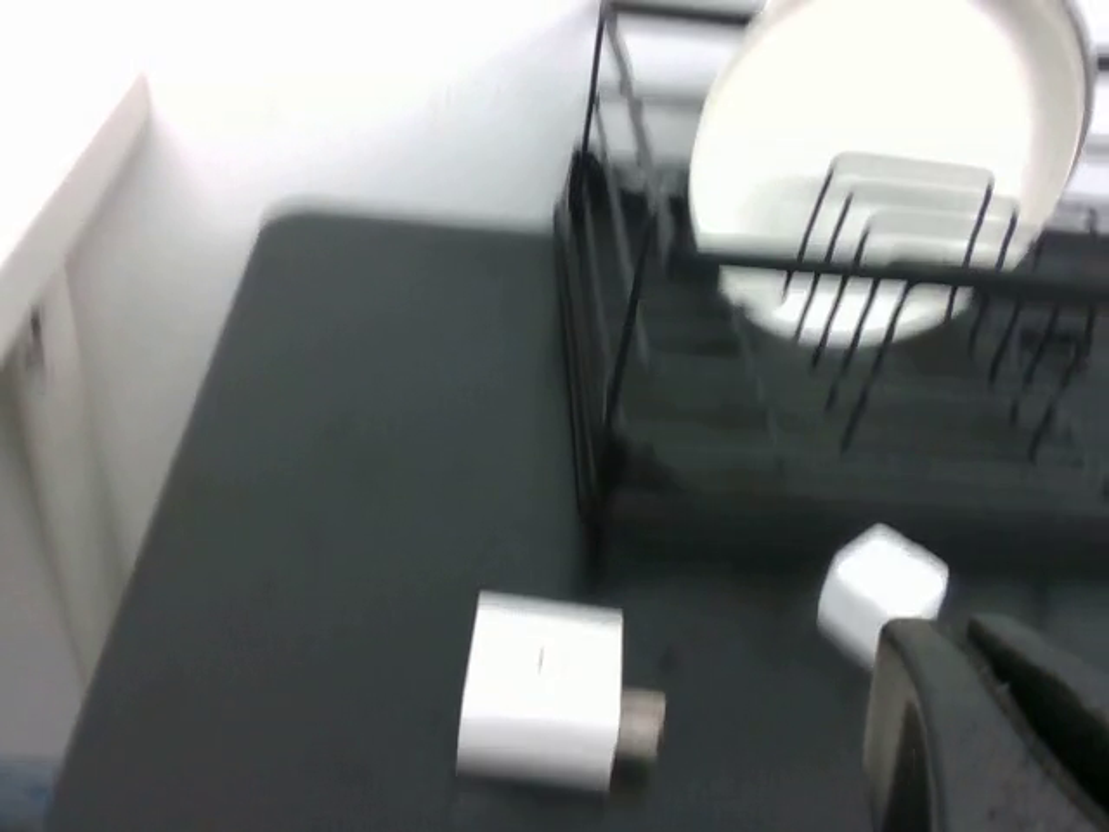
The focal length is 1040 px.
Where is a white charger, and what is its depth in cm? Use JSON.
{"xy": [541, 689], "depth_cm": 36.2}
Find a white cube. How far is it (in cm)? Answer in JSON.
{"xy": [879, 591], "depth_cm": 42.2}
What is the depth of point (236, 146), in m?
0.735
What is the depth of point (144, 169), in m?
0.744
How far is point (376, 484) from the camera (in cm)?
48.6
